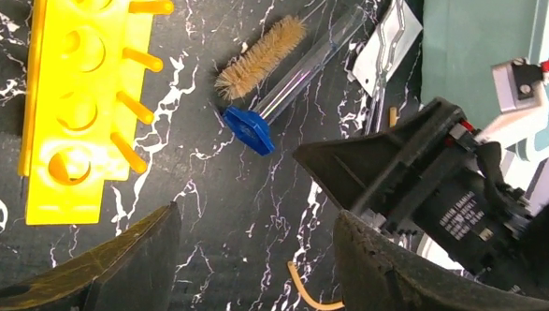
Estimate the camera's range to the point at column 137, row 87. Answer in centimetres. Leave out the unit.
30.1
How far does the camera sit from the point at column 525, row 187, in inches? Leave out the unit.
27.4
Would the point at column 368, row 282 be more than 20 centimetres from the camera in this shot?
No
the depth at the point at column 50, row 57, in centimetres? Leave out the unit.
19.7
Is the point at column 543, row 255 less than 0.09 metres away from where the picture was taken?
No
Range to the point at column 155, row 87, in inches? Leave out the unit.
12.7
